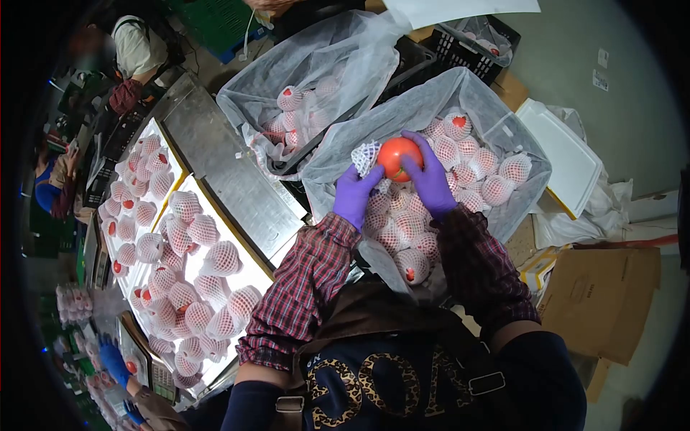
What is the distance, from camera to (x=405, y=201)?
0.553m

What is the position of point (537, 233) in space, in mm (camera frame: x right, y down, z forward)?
(1369, 108, 1284)

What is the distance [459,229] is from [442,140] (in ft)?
1.180

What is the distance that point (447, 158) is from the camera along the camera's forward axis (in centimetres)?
56.9

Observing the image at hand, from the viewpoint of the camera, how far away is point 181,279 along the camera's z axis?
46.2 cm

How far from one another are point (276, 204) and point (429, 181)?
374mm

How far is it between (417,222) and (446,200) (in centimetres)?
21.4

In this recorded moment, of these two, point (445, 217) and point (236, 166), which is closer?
point (445, 217)

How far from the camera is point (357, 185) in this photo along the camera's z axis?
33.8 centimetres

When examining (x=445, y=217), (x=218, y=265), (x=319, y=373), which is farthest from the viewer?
(x=218, y=265)

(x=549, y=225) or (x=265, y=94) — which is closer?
(x=265, y=94)

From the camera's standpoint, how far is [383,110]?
0.386m

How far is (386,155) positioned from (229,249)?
39.0 cm

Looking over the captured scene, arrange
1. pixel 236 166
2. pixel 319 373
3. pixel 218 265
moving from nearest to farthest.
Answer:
1. pixel 319 373
2. pixel 218 265
3. pixel 236 166

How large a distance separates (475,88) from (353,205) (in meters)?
0.438

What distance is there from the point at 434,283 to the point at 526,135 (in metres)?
0.413

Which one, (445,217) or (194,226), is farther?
(194,226)

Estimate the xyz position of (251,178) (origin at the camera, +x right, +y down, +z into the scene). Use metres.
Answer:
(-0.288, -0.111, 0.533)

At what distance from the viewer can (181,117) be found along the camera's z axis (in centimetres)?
58.7

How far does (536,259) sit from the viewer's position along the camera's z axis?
123.7 centimetres

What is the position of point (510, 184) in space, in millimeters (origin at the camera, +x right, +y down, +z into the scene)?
(359, -84, 428)

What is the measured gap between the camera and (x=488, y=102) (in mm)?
419

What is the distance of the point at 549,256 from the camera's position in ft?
3.691
